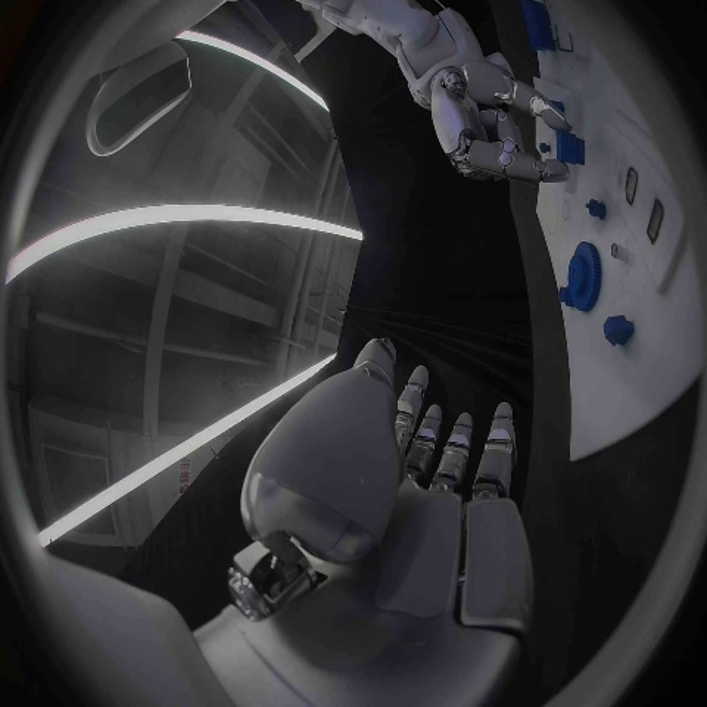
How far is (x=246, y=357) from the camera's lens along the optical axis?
90.33 inches

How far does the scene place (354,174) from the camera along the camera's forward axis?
137.1cm

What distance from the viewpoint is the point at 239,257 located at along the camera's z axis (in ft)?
6.718

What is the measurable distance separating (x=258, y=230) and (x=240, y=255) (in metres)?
0.361

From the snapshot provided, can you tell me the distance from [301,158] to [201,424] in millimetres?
3305

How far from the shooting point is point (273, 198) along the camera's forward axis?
220.0 cm

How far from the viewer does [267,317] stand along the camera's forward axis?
2272 millimetres

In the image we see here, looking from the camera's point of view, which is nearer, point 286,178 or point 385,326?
point 385,326

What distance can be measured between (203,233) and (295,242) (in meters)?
1.254

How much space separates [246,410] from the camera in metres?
1.515

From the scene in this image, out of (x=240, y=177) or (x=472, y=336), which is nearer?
(x=472, y=336)

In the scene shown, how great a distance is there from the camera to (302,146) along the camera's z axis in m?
2.346

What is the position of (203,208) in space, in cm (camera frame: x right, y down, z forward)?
(-109.3, -85.1, 103.3)

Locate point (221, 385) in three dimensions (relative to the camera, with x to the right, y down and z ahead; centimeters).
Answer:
(-173.3, 29.9, 222.0)

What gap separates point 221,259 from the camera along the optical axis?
1.870 meters

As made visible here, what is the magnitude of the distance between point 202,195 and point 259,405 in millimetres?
1912

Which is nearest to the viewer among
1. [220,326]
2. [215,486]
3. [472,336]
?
[215,486]

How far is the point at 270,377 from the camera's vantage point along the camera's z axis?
8.006ft

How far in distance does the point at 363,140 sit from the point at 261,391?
245.3cm

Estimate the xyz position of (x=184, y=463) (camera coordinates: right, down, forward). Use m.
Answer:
(-2.034, 1.019, 1.714)

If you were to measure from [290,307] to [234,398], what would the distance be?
1.212 metres

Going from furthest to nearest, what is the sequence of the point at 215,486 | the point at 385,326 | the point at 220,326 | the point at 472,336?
the point at 220,326, the point at 385,326, the point at 472,336, the point at 215,486

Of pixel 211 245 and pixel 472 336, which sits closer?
pixel 472 336
